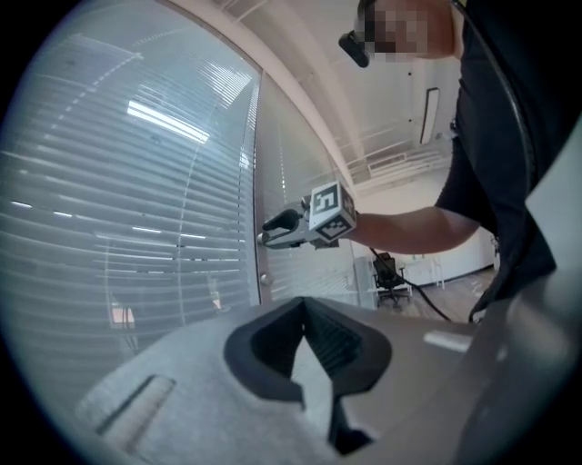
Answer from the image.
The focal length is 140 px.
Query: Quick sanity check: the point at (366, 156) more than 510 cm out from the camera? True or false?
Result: False.
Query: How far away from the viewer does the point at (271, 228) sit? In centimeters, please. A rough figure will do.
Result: 32 cm.
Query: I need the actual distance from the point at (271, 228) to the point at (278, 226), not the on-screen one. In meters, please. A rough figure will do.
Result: 0.02 m.
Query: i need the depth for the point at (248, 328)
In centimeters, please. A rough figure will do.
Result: 6 cm.
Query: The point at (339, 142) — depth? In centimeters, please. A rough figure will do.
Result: 251 cm.
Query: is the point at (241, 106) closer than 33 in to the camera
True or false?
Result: True.
